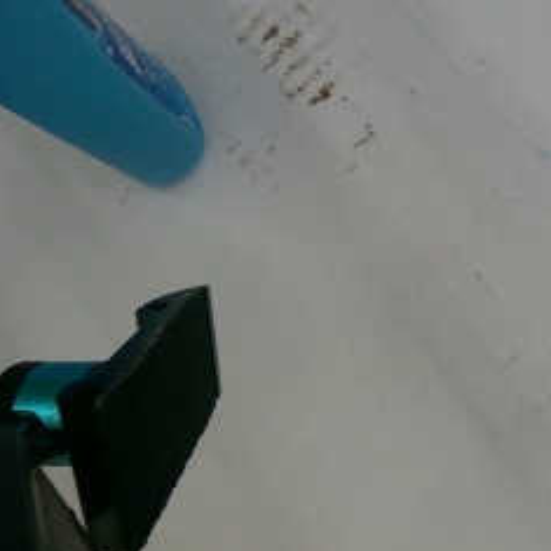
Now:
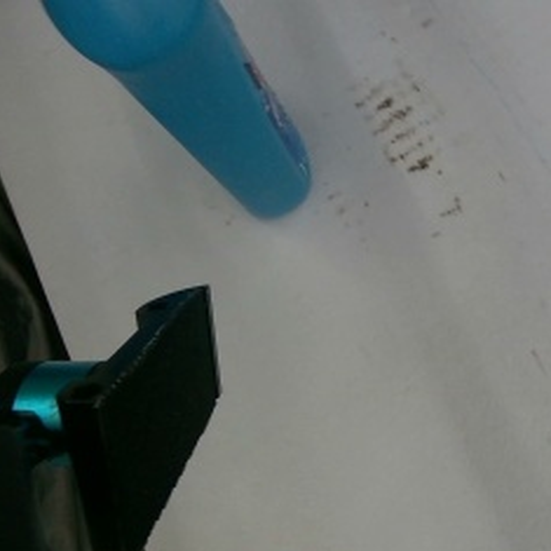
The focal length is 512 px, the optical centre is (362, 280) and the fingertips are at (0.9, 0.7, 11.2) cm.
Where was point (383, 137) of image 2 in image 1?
[275, 71]
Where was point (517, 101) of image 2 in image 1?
[414, 4]
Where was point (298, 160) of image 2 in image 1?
[183, 115]
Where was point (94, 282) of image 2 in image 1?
out of view
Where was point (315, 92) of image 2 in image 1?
[190, 34]
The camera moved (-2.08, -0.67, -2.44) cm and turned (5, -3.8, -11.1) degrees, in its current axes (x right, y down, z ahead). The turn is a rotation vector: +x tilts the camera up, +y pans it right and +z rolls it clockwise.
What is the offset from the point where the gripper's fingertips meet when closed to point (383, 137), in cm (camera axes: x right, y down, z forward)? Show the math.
Same point in image 1: (275, 71)
Lens distortion: small
Without the rotation = (275, 71) rotated by (-5, 3.8, 11.1) degrees = (348, 113)
Parallax in x = 348 - 383 = -35 px
Pixels from centre = 348 - 362 = -14 px
Depth = (focal length × move right - pixels from centre × move ahead) / parallax = (512 × (-2.08) - (-14) × (-2.44)) / (-35) = (-1064.96 - 34.16) / (-35) = -1099.12 / (-35) = 31.4 cm
Right of the camera = (x - centre x) × depth / focal length = (383 - 362) × 31.4 / 512 = 1.3 cm
Down from the camera = (y - centre y) × depth / focal length = (137 - 280) × 31.4 / 512 = -8.8 cm
Offset = (right, down, depth) - fingertips = (1.3, -8.8, 31.4) - (0.9, 0.7, 11.2) = (0.4, -9.5, 20.2) cm
Is that point where the fingertips would close? no
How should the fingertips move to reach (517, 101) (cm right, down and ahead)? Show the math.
Same point in image 1: (414, 4)
Lens distortion: small
Without the rotation = (414, 4) rotated by (-5, 3.8, 11.1) degrees = (492, 74)
Parallax in y = 74 - 101 = -27 px
Pixels from centre = 74 - 280 = -206 px
Depth = (focal length × move down - pixels from centre × move ahead) / parallax = (512 × (-0.67) - (-206) × (-2.44)) / (-27) = (-343.04 - 502.64) / (-27) = -845.68 / (-27) = 31.3 cm
Right of the camera = (x - centre x) × depth / focal length = (517 - 362) × 31.3 / 512 = 9.5 cm
Down from the camera = (y - centre y) × depth / focal length = (101 - 280) × 31.3 / 512 = -10.9 cm
Offset = (right, down, depth) - fingertips = (9.5, -10.9, 31.3) - (0.9, 0.7, 11.2) = (8.6, -11.6, 20.1) cm
Is that point where the fingertips would close? no
